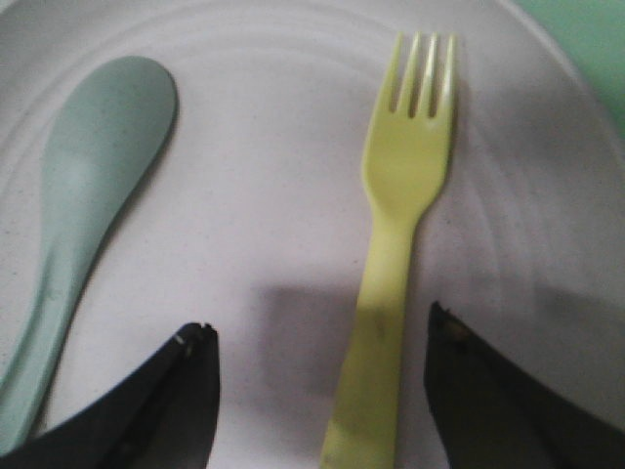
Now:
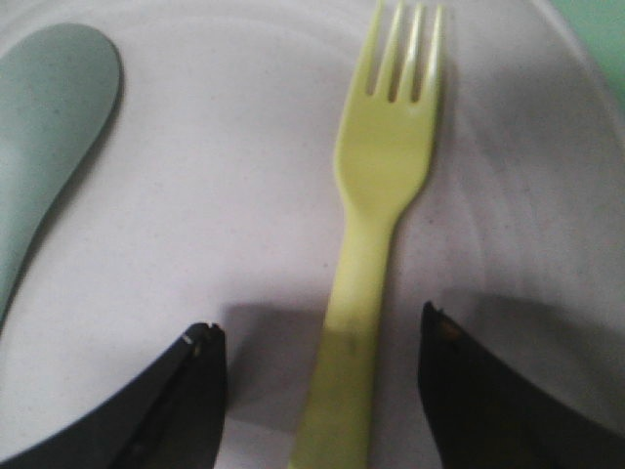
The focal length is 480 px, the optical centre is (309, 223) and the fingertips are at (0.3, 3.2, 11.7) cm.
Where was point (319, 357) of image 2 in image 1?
[350, 343]
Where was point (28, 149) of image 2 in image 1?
[101, 163]
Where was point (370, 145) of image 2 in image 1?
[394, 155]
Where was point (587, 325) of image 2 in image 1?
[591, 309]
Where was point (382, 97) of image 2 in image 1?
[403, 113]
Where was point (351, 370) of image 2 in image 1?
[379, 354]
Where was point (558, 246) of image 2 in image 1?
[562, 241]
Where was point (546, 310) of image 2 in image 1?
[553, 297]
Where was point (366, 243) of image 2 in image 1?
[391, 242]
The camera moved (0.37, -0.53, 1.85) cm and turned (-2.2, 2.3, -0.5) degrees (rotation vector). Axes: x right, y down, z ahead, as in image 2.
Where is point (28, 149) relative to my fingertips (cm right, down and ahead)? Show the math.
In image 1: (101, 163)
Lens distortion: small
Corrected for the turn = (101, 163) rotated by (2.2, -2.3, 0.5) degrees = (77, 141)
Parallax in x = 77 - 28 = 49 px
Pixels from centre = 77 - 309 = -232 px
Depth = (focal length * move right - pixels from centre * move ahead) / parallax = (480 * 0.37 - (-232) * 1.85) / 49 = (177.6 - (-429.2)) / 49 = 606.8 / 49 = 12.4 cm
Right of the camera = (x - centre x) * depth / focal length = (28 - 309) * 12.4 / 480 = -7.3 cm
Down from the camera = (y - centre y) * depth / focal length = (149 - 223) * 12.4 / 480 = -1.9 cm
From the fingertips = (right, down, depth) - fingertips = (-7.3, -1.9, 12.4) - (0.3, 3.2, 11.7) = (-7.6, -5.1, 0.7) cm
Between the fingers? no
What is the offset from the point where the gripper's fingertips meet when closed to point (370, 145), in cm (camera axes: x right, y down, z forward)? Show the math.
In image 1: (394, 155)
Lens distortion: small
Corrected for the turn = (394, 155) rotated by (2.2, -2.3, 0.5) degrees = (375, 137)
Parallax in y = 137 - 145 = -8 px, too small to triangulate
Depth ≈ 12.7 cm
Right of the camera = (x - centre x) * depth / focal length = (370 - 309) * 12.7 / 480 = 1.6 cm
Down from the camera = (y - centre y) * depth / focal length = (145 - 223) * 12.7 / 480 = -2.1 cm
From the fingertips = (right, down, depth) - fingertips = (1.6, -2.1, 12.7) - (0.3, 3.2, 11.7) = (1.3, -5.3, 1.0) cm
Between the fingers? no
